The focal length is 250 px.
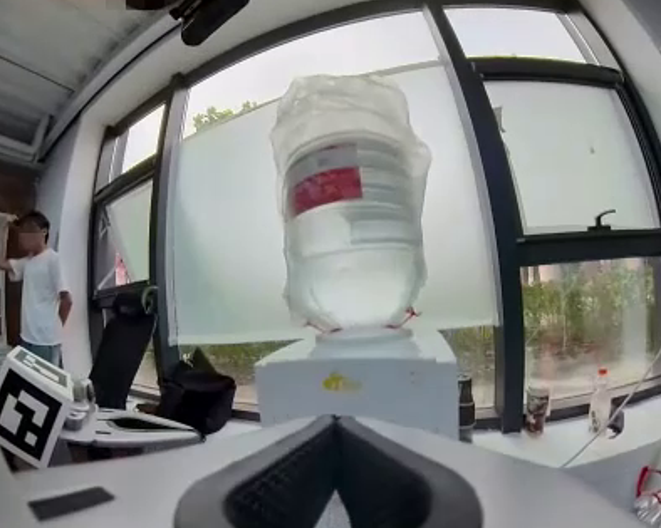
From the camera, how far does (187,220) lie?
4.254 ft

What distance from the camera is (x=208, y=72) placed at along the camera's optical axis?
1.395m

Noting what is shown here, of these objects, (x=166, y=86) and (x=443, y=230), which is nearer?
(x=443, y=230)

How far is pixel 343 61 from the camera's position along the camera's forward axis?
112.8cm

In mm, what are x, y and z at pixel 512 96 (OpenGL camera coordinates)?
(745, 721, -828)

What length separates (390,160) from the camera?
38.2 centimetres

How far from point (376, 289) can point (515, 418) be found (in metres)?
0.818

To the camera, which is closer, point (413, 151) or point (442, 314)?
point (413, 151)

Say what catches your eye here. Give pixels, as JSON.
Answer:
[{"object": "large upturned water bottle", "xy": [348, 213]}]

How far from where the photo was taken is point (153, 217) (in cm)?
128.9

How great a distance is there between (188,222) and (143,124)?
1121 mm

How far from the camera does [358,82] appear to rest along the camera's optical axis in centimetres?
38.8

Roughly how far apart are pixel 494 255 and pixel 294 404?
81.5cm

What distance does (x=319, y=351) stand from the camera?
35.1 centimetres

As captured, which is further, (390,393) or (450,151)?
(450,151)

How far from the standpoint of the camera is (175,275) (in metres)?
1.287

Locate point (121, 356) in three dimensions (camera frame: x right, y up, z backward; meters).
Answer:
(-0.909, -0.379, -0.892)

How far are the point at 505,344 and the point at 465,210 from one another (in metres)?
0.506
